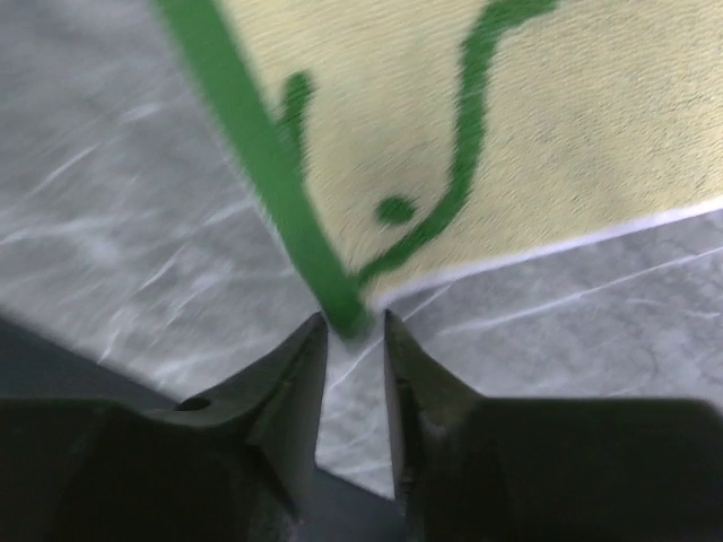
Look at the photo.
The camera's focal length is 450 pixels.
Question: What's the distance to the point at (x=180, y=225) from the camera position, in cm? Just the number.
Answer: 14.2

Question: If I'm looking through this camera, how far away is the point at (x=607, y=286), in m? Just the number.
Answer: 0.172

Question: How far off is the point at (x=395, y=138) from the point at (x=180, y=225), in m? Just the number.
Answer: 0.074

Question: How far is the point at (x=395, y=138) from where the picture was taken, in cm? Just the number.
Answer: 12.4

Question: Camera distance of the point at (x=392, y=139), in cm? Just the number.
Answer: 12.4

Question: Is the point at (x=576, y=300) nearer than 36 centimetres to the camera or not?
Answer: Yes.

